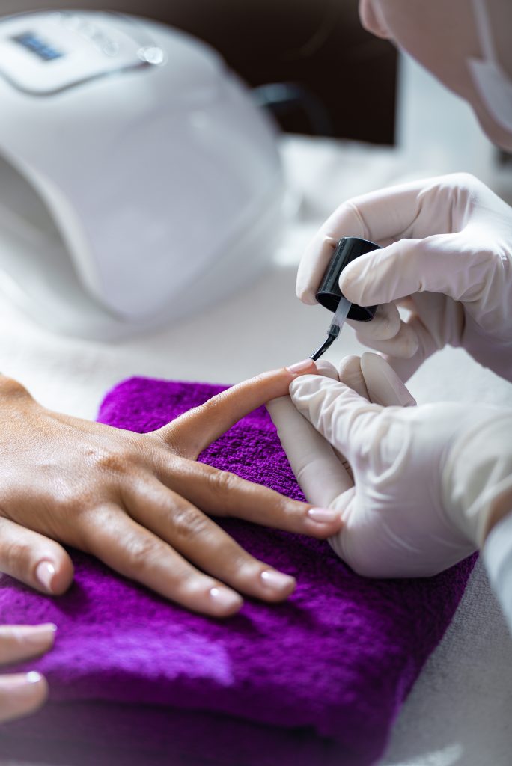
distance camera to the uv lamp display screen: 76.9cm
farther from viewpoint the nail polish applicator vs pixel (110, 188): pixel (110, 188)
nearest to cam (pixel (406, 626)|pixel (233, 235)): pixel (406, 626)
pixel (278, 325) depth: 75.6cm
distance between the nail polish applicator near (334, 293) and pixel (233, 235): 24.7cm
